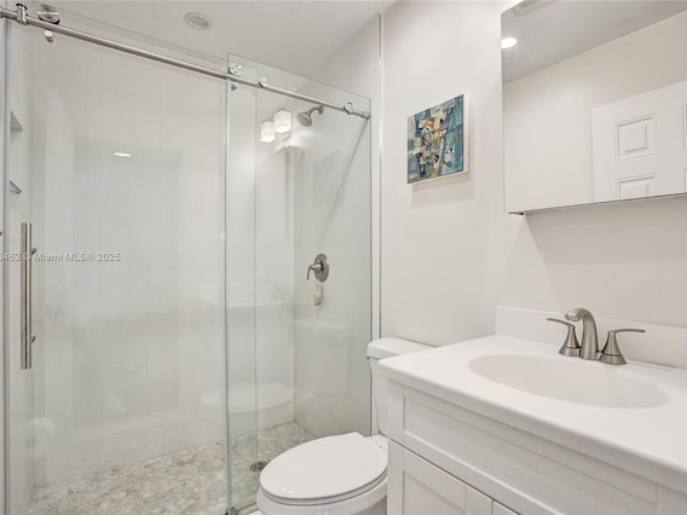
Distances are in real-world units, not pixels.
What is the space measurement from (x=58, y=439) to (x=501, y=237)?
210 centimetres

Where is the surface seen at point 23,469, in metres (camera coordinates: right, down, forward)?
(-1.29, 0.86, 1.48)

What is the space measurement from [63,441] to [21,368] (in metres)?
0.49

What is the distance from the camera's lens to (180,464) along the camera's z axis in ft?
6.30

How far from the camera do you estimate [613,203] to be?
1.02m

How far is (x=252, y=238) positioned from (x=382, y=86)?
1.04m

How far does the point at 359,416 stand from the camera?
6.37 feet

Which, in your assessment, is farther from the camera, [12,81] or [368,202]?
[368,202]

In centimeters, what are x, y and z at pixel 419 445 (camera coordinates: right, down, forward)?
(19, 48, 91)

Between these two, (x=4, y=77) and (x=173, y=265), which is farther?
(x=173, y=265)

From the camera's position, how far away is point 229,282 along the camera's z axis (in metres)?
1.73

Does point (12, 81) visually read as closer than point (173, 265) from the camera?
Yes

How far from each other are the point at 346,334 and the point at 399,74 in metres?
1.37

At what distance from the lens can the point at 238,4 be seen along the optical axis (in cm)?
178

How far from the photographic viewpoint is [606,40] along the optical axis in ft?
3.38

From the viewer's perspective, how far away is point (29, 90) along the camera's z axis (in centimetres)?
152

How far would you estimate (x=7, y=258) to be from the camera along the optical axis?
1350mm

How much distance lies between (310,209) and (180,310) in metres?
0.94

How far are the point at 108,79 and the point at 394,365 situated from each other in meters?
1.90

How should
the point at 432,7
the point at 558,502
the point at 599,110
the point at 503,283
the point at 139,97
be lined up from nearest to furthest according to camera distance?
the point at 558,502
the point at 599,110
the point at 503,283
the point at 432,7
the point at 139,97

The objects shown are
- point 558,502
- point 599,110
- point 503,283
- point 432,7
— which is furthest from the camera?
point 432,7

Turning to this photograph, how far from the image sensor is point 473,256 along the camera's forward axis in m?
1.40

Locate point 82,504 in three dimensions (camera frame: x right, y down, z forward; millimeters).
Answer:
(-1152, 1096, 1620)
